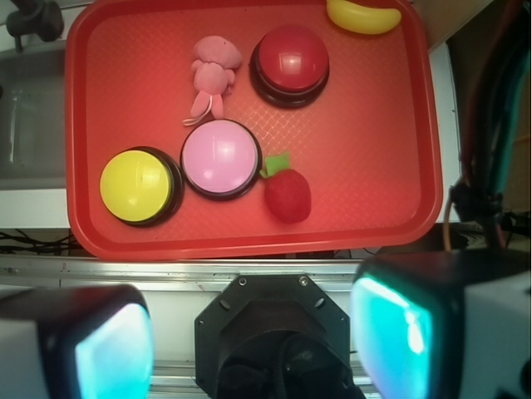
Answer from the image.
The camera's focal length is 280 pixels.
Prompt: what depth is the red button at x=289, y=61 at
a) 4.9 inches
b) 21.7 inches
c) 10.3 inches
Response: c

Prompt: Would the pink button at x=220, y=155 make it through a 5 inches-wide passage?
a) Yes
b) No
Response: a

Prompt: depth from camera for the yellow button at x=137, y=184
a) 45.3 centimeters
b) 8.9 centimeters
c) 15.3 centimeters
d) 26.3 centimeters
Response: d

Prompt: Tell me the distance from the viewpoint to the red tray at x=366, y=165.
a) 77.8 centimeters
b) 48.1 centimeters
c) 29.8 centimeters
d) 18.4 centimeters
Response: c

